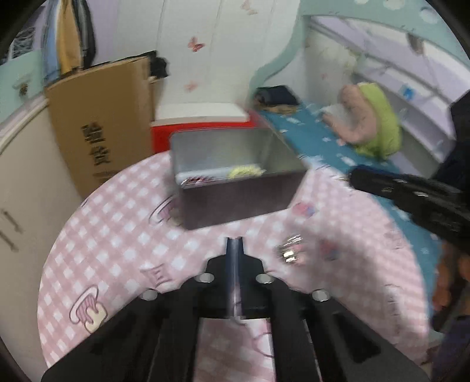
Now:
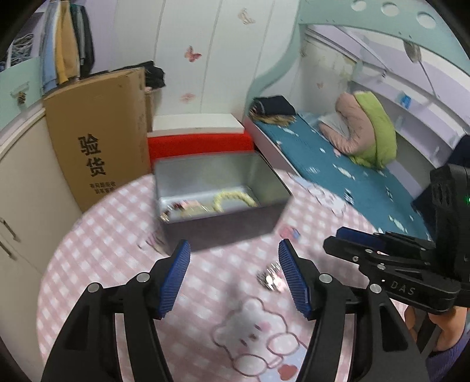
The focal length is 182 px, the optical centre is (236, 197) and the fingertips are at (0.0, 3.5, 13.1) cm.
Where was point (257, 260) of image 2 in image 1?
[274, 234]
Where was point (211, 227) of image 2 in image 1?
[230, 197]
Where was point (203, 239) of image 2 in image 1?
[221, 210]
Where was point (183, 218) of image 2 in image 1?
[206, 183]
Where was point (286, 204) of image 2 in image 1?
[301, 179]
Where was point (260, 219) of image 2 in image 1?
[278, 193]
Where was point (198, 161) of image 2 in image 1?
[215, 134]
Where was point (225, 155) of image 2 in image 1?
[242, 130]
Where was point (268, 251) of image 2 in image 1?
[285, 225]
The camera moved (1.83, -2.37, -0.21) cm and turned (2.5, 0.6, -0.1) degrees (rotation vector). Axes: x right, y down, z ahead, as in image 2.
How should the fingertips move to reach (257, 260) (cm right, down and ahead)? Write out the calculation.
Match in image 1: (274, 234)
Lens distortion: too large to triangulate
Depth by eye ≈ 21.1 cm
Right of the camera ≈ 2.6 cm
Down from the camera ≈ 7.8 cm
Offset = (right, down, depth) - fingertips = (2.6, 7.8, 21.1) - (0.0, 3.5, 13.1) = (2.6, 4.3, 8.0) cm
Is that point where the fingertips would close? no
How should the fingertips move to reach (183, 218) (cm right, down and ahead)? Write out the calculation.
Match in image 1: (206, 183)
Lens distortion: small
Without the rotation = (206, 183) rotated by (-2.5, -0.6, 0.1) degrees = (204, 191)
Parallax in y = 191 - 218 = -27 px
Pixels from centre = 191 - 197 = -6 px
Depth = (focal length * move down - pixels from centre * move ahead) / parallax = (182 * (-2.37) - (-6) * (-0.21)) / (-27) = (-431.34 - 1.26) / (-27) = -432.6 / (-27) = 16.0 cm
Right of the camera ≈ -4.8 cm
Down from the camera ≈ 2.0 cm
Offset = (right, down, depth) - fingertips = (-4.8, 2.0, 16.0) - (0.0, 3.5, 13.1) = (-4.8, -1.5, 2.9) cm
Is that point where the fingertips would close? no
